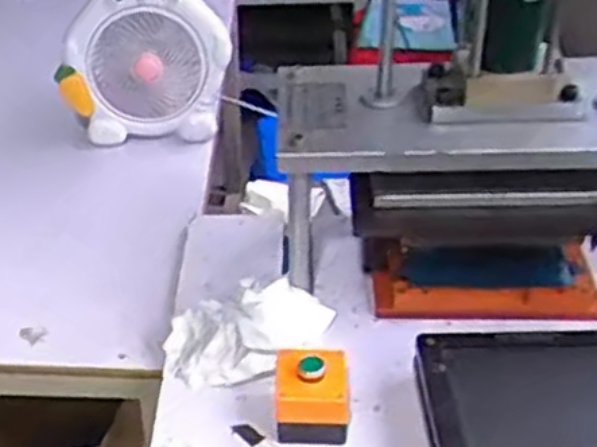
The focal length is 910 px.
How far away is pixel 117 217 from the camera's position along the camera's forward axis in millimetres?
1338

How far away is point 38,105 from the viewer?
1350mm

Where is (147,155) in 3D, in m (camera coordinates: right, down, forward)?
(-0.231, -0.104, 1.375)

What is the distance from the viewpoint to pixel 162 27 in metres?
1.368

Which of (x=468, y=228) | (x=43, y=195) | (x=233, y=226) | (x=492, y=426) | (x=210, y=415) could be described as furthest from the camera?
(x=43, y=195)

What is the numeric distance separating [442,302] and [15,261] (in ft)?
2.056

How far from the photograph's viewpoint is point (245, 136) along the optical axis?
82.93 inches

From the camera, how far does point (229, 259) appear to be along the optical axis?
1.166 metres

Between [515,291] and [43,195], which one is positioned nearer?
[515,291]

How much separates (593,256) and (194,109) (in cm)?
60.8

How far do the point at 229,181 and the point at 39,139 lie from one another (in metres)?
0.873

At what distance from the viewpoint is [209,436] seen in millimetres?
928

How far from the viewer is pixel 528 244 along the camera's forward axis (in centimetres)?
107.9

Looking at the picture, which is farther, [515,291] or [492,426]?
[515,291]

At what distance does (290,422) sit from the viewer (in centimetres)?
89.0

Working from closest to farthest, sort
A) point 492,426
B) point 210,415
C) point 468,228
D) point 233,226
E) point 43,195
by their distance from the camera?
point 492,426, point 210,415, point 468,228, point 233,226, point 43,195

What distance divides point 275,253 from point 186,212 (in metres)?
0.195

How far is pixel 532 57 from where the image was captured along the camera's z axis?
1209mm

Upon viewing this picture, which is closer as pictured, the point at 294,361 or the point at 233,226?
the point at 294,361

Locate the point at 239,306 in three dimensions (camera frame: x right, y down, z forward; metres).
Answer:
(-0.068, 0.094, 1.028)

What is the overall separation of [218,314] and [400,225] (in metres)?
0.222

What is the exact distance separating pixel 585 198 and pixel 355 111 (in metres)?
0.275

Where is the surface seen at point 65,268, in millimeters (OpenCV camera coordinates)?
(-346, 67, 1318)
